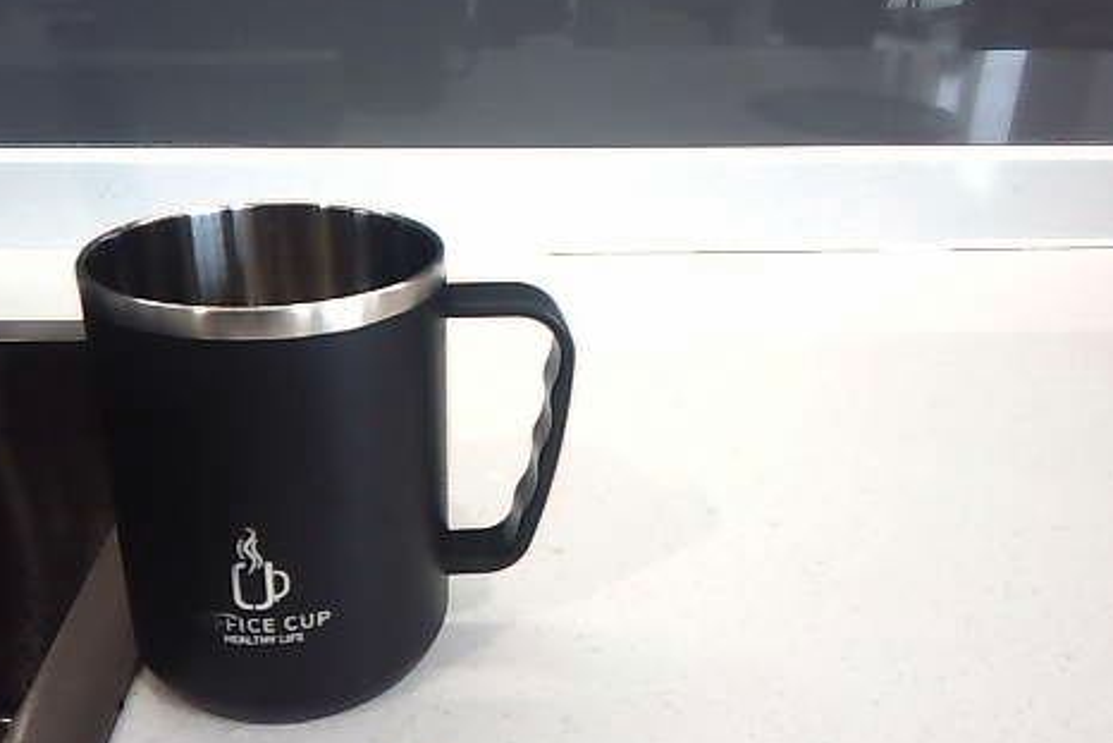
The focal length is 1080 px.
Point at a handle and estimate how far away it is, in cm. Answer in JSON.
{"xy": [474, 550], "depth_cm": 28.5}
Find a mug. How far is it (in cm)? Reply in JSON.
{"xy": [266, 340], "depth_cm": 22.0}
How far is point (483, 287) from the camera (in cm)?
26.2
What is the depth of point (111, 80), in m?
0.579
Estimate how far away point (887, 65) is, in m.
0.610
